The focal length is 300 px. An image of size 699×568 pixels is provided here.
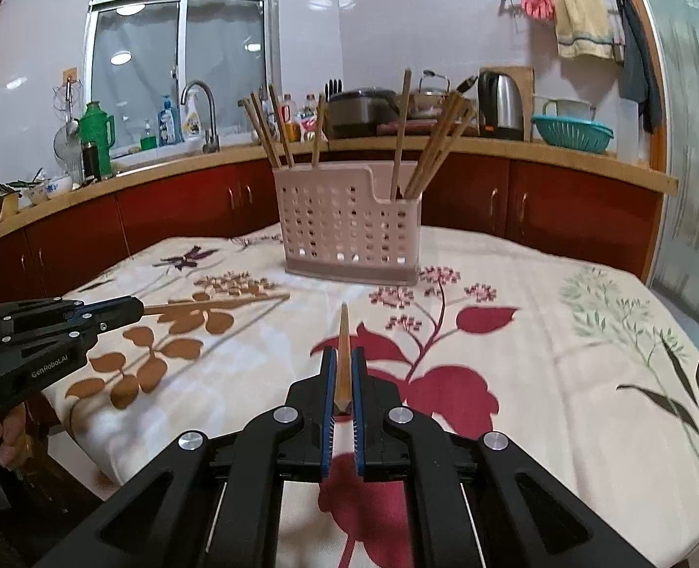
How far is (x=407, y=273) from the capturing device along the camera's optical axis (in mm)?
370

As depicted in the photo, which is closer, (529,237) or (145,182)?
(529,237)

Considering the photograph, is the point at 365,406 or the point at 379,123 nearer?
the point at 365,406

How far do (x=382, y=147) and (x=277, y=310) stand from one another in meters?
0.75

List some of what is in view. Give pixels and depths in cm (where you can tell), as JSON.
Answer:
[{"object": "green flask", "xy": [95, 136]}, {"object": "sink tap", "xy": [213, 117], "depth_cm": 114.2}, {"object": "red cabinet counter", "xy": [566, 160], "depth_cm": 48.8}, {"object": "kettle", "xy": [502, 104], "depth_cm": 68.6}, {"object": "pink perforated utensil holder", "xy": [351, 222], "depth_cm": 35.9}, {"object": "teal basket", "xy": [573, 133], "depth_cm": 64.0}]

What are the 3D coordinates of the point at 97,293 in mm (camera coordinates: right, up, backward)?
(-447, -18, -402)

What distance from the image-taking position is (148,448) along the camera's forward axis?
16.1 centimetres

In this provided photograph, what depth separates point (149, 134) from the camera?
42.80 inches

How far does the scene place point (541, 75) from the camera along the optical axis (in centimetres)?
80.4

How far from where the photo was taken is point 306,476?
6.5cm

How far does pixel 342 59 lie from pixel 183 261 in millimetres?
1761

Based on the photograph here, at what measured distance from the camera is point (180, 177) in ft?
2.58

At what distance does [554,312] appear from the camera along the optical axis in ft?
0.97

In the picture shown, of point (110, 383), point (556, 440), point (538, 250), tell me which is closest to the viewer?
point (556, 440)

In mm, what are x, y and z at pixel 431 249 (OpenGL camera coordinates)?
(140, 59, -503)

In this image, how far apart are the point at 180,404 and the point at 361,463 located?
20.6 cm

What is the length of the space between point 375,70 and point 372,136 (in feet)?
2.19

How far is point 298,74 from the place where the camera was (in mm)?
1433
